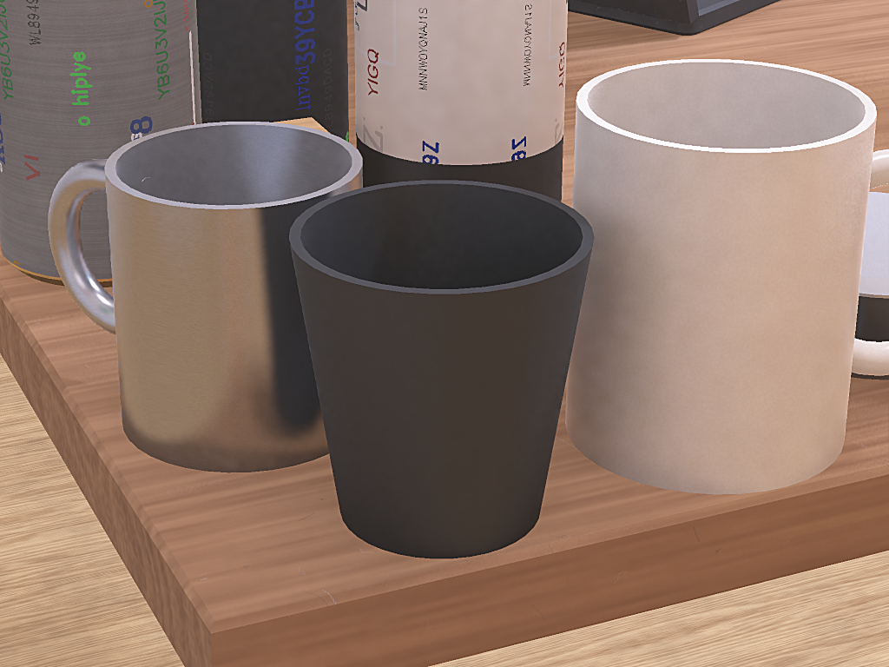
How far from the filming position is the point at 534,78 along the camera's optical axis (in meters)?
0.701

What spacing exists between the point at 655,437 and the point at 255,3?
28.1 centimetres

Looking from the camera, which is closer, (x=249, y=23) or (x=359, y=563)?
(x=359, y=563)

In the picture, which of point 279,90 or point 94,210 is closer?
point 94,210

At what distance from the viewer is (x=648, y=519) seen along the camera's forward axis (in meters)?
0.560

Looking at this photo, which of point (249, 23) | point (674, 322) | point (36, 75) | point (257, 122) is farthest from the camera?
point (249, 23)

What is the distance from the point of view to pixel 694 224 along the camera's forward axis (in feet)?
1.775

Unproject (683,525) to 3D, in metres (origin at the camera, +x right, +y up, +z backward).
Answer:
(0.067, -0.053, -0.563)

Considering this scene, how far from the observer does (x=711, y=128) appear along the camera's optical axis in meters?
0.613

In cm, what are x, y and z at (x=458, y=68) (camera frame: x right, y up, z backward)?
(0.5, 9.1, -68.9)

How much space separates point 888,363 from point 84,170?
248 millimetres

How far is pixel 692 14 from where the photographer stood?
98.1cm

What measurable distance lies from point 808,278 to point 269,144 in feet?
0.563

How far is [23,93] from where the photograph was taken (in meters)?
0.676

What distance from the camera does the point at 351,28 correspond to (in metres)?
1.000

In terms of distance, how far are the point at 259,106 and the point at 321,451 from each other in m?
0.229

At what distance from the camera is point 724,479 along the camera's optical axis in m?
0.571
